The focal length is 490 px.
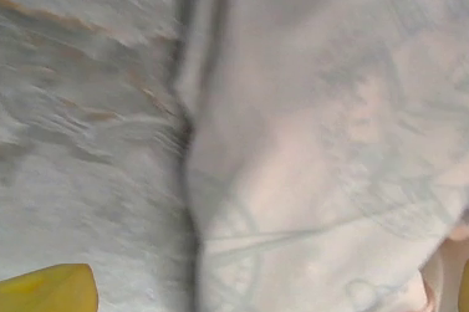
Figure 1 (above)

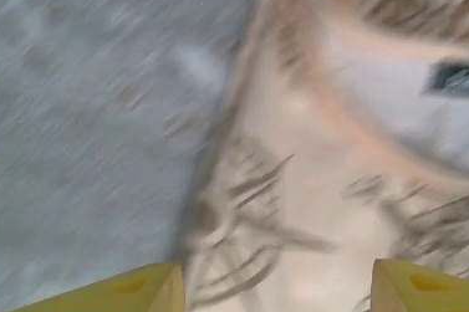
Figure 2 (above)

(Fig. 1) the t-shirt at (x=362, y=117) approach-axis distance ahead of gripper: 111 millimeters
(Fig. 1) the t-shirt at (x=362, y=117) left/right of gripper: Right
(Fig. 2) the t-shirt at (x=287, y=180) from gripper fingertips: 134 millimeters
